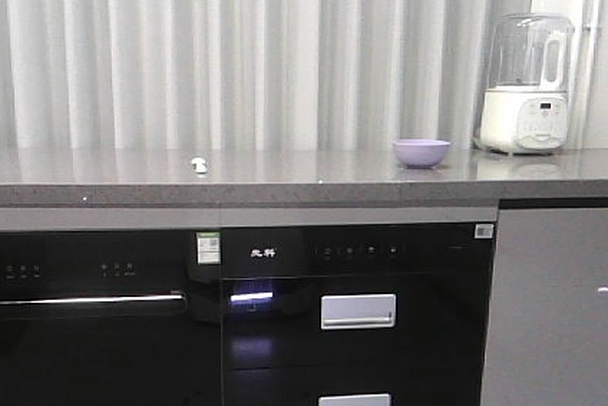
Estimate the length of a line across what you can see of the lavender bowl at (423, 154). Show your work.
Physical size ≈ 11.5 cm
Endpoints: (395, 154), (446, 154)
Size in the image = 446 - 395 = 51 px
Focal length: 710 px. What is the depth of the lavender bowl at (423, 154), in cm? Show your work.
Distance from the camera = focal length × physical size / size in the image = 710 × 11.5 / 51 = 160.1 cm
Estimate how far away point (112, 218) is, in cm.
136.0
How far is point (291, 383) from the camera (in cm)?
153.2
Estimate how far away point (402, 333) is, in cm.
153.8
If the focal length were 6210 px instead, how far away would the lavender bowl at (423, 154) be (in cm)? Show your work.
Distance from the camera = focal length × physical size / size in the image = 6210 × 11.5 / 51 = 1400.3 cm
